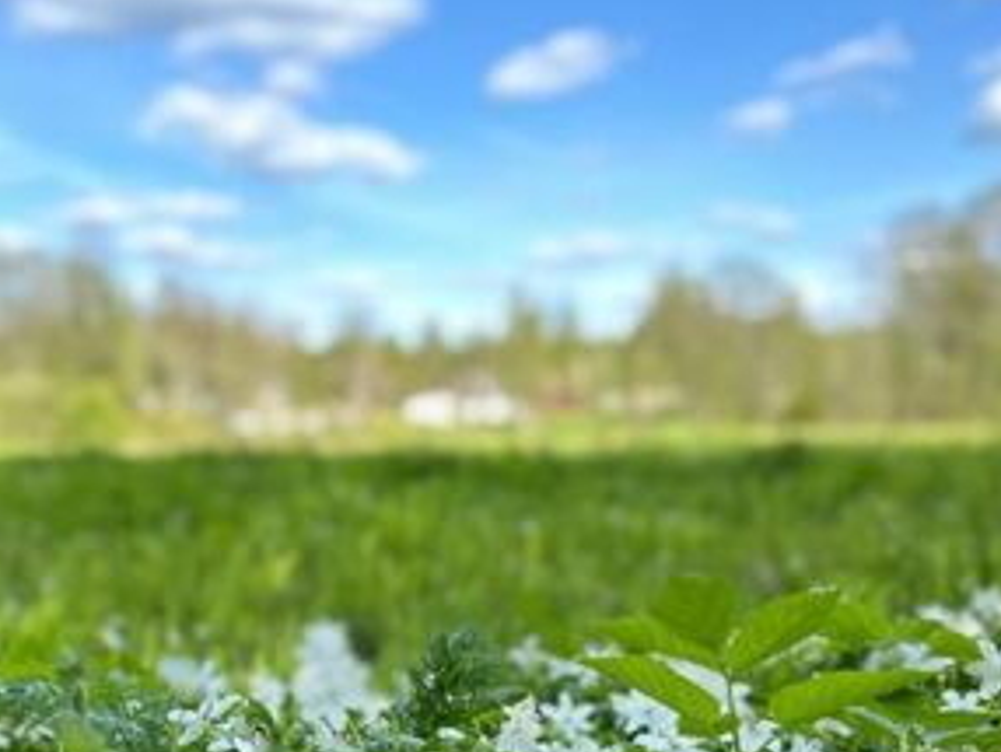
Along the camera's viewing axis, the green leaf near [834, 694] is 68.9 cm out.
